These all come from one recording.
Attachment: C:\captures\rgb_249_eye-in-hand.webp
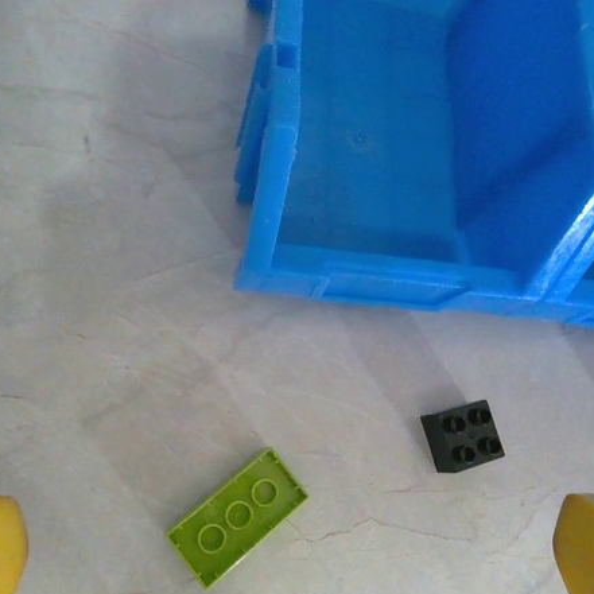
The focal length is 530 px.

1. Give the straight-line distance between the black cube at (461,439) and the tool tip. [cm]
20.8
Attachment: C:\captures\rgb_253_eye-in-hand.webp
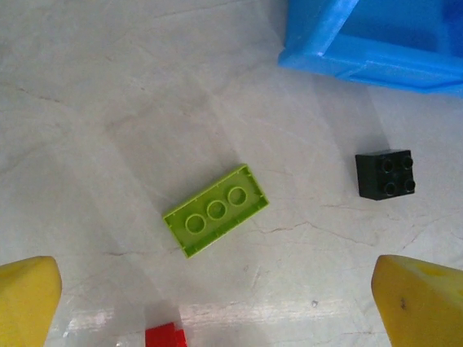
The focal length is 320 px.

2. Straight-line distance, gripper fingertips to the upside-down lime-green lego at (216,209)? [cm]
11.3
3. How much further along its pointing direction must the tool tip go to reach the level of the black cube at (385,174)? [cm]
12.4
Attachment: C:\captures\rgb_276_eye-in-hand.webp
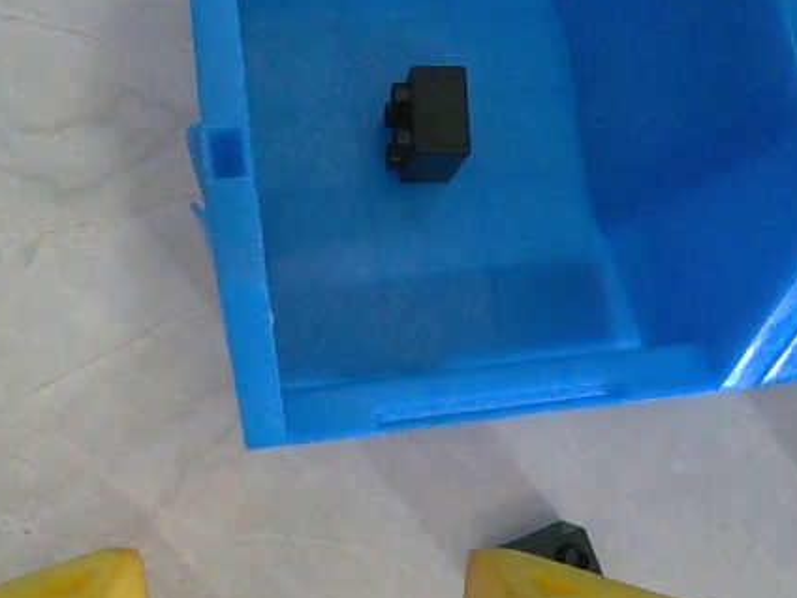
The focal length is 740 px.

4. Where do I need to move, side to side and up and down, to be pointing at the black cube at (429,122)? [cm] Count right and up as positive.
(4.4, 2.0)
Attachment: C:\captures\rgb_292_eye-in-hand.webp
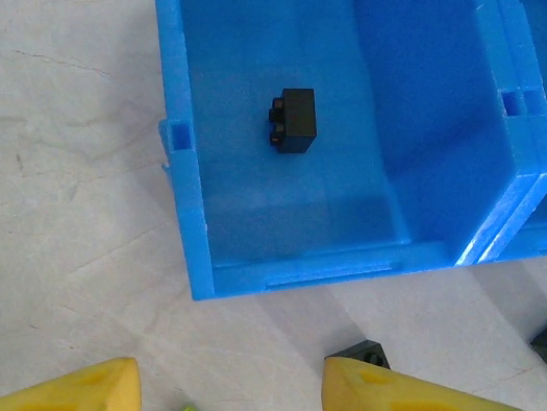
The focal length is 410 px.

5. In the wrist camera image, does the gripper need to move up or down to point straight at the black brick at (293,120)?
up
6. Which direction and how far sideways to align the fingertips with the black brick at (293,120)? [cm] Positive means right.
4.0
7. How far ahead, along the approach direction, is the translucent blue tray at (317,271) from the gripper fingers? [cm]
11.4
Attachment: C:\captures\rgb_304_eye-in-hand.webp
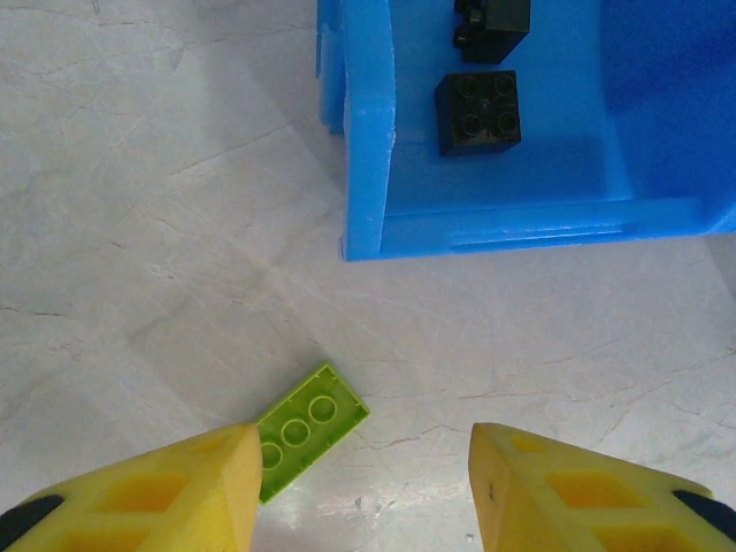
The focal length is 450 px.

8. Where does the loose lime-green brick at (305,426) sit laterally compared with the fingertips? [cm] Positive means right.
-2.6
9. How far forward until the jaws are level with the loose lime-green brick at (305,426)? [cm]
8.6
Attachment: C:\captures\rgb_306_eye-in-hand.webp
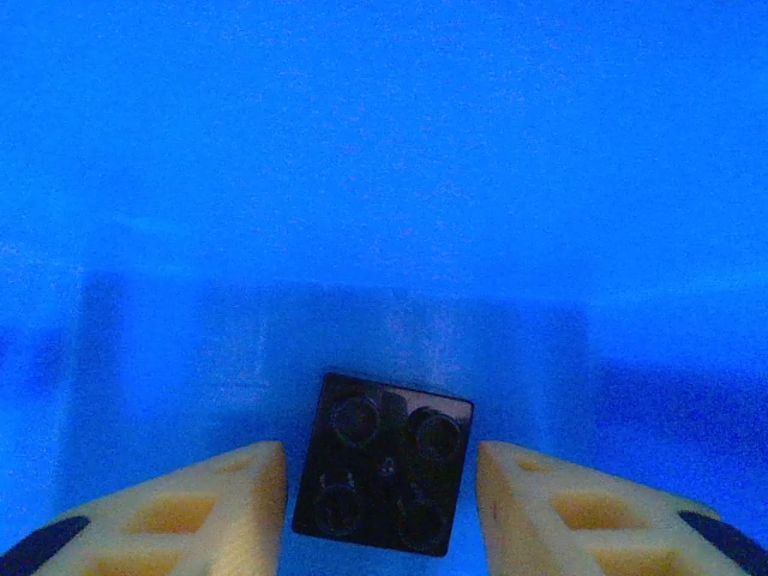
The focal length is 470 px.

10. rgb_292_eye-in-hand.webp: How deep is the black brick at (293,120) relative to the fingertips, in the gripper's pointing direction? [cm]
18.5
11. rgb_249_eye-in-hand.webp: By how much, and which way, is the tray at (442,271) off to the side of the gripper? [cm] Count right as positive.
7.6
